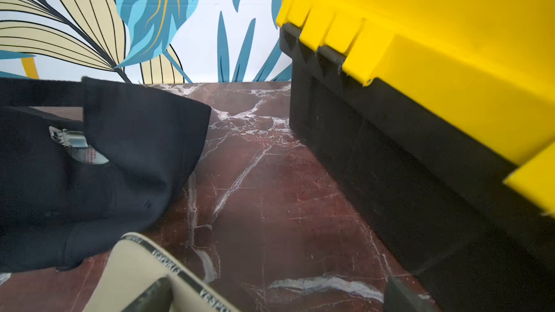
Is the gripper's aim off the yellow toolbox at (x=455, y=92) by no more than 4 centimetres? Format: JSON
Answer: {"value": false}
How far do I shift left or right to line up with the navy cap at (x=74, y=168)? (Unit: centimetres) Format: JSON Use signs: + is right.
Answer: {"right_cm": -19.6}
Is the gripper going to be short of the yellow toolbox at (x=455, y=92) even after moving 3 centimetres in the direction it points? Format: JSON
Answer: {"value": true}
